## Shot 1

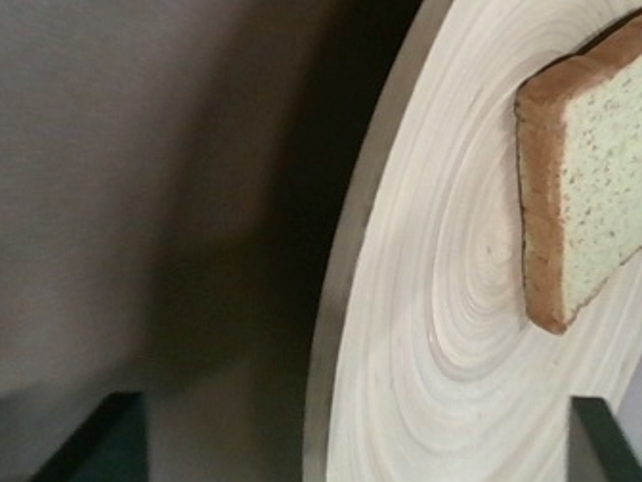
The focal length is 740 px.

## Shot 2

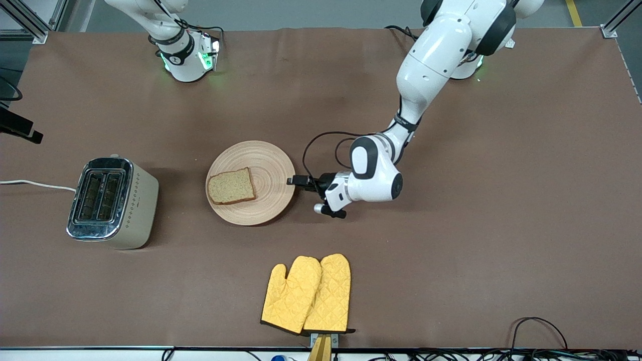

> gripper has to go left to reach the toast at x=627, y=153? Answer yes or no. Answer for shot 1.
no
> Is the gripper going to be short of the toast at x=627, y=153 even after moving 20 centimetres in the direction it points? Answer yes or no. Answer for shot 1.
no
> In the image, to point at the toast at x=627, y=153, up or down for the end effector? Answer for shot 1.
up
